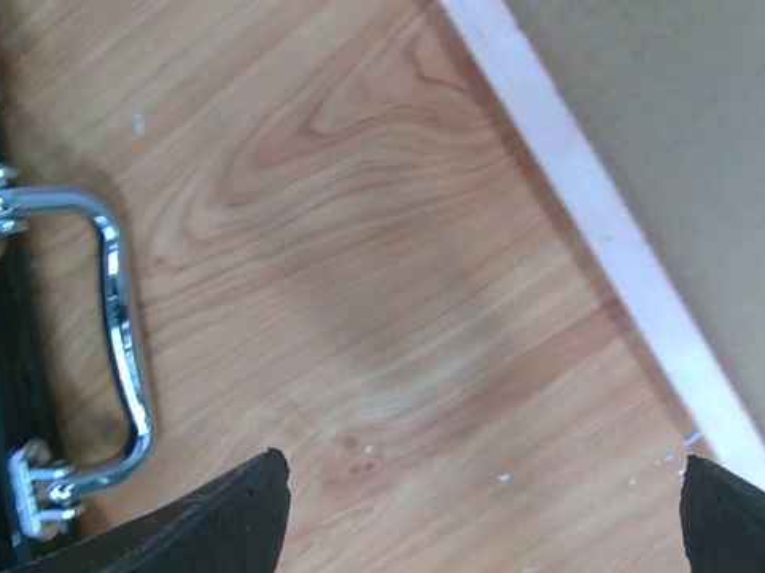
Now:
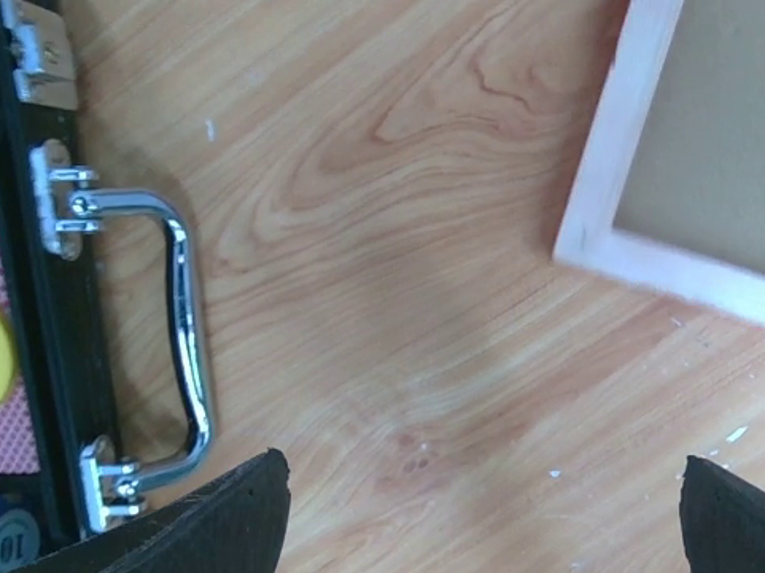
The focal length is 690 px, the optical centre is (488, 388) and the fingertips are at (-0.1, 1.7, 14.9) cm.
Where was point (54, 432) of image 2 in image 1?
out of view
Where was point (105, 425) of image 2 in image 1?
[40, 428]
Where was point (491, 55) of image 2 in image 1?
[428, 42]
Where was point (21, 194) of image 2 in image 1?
out of view
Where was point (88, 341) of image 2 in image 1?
[17, 342]
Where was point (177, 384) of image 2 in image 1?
[115, 385]
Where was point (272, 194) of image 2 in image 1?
[205, 190]
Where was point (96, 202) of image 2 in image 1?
[16, 201]
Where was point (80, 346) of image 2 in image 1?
[8, 347]
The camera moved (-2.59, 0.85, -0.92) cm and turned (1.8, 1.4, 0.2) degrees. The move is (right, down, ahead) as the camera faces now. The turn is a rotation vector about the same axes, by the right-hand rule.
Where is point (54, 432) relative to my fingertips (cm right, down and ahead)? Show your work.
Same point in image 1: out of view, so can't triangulate
Depth ~ 22.4 cm
Right of the camera = (x - centre x) * depth / focal length = (54 - 488) * 22.4 / 690 = -14.1 cm
Down from the camera = (y - centre y) * depth / focal length = (432 - 388) * 22.4 / 690 = 1.4 cm
Offset = (right, down, depth) - fingertips = (-14.1, 1.4, 22.4) - (-0.1, 1.7, 14.9) = (-14.0, -0.3, 7.5) cm
If I closed now, would that point be between the fingertips? no
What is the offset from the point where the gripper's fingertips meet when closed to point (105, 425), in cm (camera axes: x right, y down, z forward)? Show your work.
Same point in image 1: (40, 428)
Lens distortion: small
Corrected for the turn = (40, 428) rotated by (-1.8, -1.4, -0.2) degrees = (15, 452)
Shift in x = 15 - 105 = -90 px
Pixels from centre = 15 - 488 = -473 px
Depth = (focal length * move right - pixels from centre * move ahead) / shift = (690 * (-2.59) - (-473) * (-0.92)) / (-90) = (-1787.1 - 435.16) / (-90) = -2222.26 / (-90) = 24.7 cm
Right of the camera = (x - centre x) * depth / focal length = (105 - 488) * 24.7 / 690 = -13.7 cm
Down from the camera = (y - centre y) * depth / focal length = (425 - 388) * 24.7 / 690 = 1.3 cm
Offset = (right, down, depth) - fingertips = (-13.7, 1.3, 24.7) - (-0.1, 1.7, 14.9) = (-13.6, -0.4, 9.8) cm
If I closed now, would that point be between the fingertips? no
